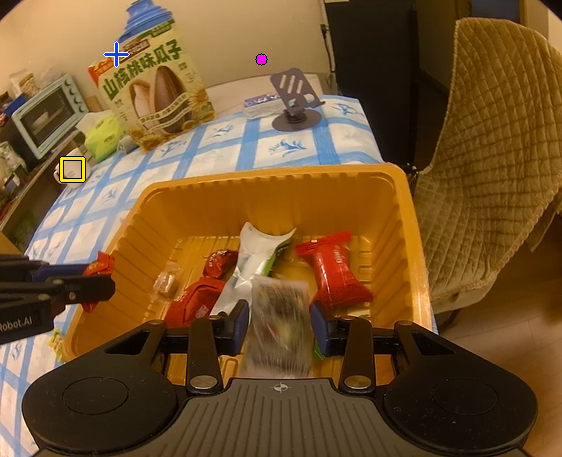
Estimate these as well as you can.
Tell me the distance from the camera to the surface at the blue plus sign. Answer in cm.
About 32.6 centimetres.
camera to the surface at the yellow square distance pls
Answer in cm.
48.9 centimetres from the camera.
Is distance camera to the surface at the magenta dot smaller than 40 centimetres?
no
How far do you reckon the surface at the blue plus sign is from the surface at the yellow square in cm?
They're about 32.0 centimetres apart.
